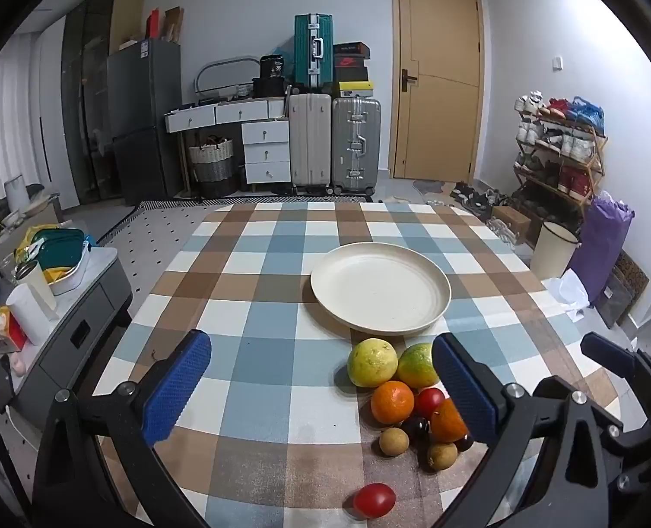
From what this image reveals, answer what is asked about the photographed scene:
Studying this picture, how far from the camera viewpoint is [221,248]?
584 mm

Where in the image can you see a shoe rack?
[562,153]

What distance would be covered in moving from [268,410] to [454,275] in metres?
0.44

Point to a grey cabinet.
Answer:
[82,325]

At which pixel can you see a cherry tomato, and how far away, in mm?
(429, 401), 260 mm

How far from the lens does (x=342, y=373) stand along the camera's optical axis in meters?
0.33

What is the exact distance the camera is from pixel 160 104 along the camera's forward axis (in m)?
1.76

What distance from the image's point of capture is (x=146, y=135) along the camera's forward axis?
182.7 cm

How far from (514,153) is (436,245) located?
2.78m

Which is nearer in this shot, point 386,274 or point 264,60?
point 386,274

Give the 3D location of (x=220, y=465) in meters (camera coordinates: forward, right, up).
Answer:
(0.209, -0.112, -0.220)

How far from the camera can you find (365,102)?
6.586ft

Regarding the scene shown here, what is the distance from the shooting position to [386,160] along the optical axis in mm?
2996

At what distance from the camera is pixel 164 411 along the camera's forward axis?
70mm

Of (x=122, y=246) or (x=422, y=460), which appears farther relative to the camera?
(x=122, y=246)

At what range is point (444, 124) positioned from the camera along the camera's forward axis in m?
2.71

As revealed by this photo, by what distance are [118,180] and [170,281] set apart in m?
3.08

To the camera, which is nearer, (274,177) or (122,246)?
(122,246)

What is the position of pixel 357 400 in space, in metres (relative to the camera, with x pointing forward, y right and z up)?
(0.296, 0.039, -0.170)

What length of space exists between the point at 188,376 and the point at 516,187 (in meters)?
3.27

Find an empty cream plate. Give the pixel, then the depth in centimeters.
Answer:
[381,288], 47.0 centimeters
